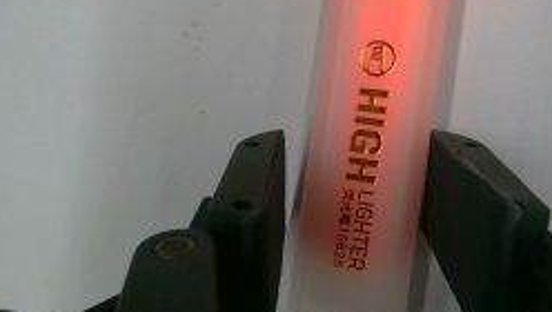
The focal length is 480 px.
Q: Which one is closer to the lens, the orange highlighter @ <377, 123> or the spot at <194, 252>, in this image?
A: the spot at <194, 252>
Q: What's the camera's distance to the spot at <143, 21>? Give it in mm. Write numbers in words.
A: one hundred twenty-four millimetres
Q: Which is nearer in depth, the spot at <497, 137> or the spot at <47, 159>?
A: the spot at <497, 137>
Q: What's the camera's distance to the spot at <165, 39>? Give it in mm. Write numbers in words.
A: one hundred twenty-two millimetres
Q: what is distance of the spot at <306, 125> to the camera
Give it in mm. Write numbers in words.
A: one hundred thirteen millimetres
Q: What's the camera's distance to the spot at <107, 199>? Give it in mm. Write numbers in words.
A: one hundred twenty-eight millimetres
